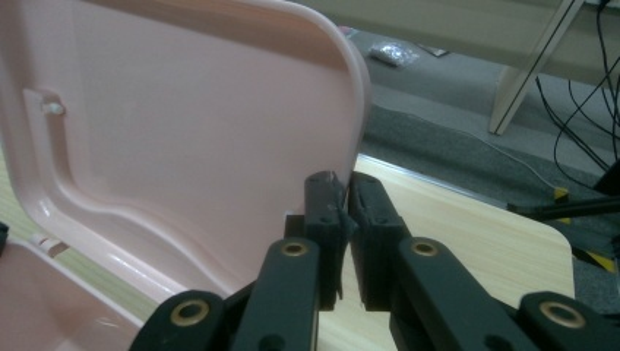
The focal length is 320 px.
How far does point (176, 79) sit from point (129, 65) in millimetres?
36

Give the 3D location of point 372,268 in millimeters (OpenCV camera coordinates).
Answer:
(15, 23, 78)

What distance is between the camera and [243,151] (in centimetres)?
17.7

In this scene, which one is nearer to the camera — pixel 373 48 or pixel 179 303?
pixel 179 303

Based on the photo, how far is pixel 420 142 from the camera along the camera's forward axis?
1.440 meters

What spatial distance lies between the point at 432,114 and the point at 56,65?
62.97 inches

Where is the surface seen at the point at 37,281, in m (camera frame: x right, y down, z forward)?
(-0.199, 0.078, 0.230)

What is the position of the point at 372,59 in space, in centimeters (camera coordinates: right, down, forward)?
(38.4, -71.3, 194.9)

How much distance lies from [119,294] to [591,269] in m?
1.337

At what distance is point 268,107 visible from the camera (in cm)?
16.4

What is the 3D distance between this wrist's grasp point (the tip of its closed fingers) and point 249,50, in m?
0.093

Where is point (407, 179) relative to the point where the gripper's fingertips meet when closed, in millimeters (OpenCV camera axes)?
(123, -1, 316)

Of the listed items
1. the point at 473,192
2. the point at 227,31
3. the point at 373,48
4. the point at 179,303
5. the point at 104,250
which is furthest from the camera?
the point at 373,48

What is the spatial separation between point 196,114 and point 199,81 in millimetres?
19

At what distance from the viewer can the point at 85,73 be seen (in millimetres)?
204

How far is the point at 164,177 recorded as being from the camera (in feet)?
0.668

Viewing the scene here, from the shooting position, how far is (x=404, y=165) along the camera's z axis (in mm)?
1341

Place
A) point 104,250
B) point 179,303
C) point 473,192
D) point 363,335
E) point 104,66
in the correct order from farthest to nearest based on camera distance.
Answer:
point 473,192, point 363,335, point 104,250, point 104,66, point 179,303

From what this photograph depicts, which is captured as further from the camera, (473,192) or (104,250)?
(473,192)

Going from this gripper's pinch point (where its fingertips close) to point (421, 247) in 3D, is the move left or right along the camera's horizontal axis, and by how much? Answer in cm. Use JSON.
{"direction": "right", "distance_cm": 1.7}

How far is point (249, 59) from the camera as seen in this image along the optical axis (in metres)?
0.161

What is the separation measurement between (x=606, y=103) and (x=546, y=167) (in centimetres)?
61.0

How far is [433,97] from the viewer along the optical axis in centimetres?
169.3

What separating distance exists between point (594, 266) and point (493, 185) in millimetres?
407

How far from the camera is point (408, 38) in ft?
4.651

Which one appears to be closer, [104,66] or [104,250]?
[104,66]

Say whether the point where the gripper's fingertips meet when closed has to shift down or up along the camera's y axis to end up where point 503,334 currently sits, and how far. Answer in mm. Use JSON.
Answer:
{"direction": "down", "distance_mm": 18}
